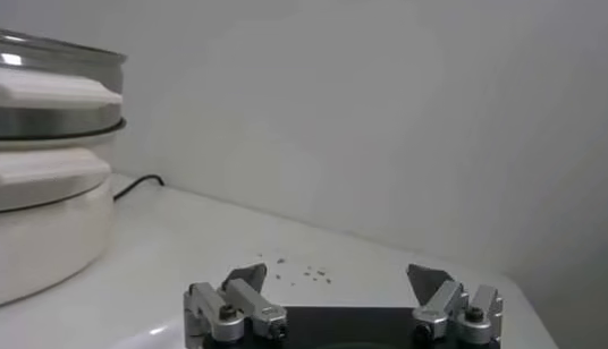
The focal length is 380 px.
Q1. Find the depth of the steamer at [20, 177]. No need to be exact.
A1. ~27 centimetres

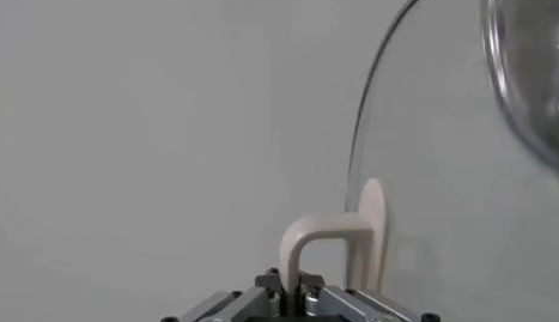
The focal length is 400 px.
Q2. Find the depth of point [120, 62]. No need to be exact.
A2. ~58 centimetres

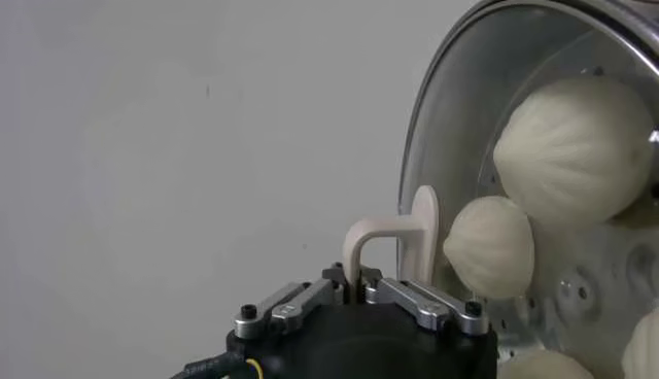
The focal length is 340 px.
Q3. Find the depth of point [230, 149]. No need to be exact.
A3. ~49 centimetres

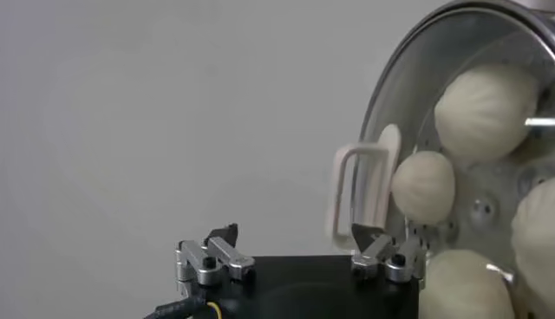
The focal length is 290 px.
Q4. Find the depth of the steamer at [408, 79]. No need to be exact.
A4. ~29 centimetres

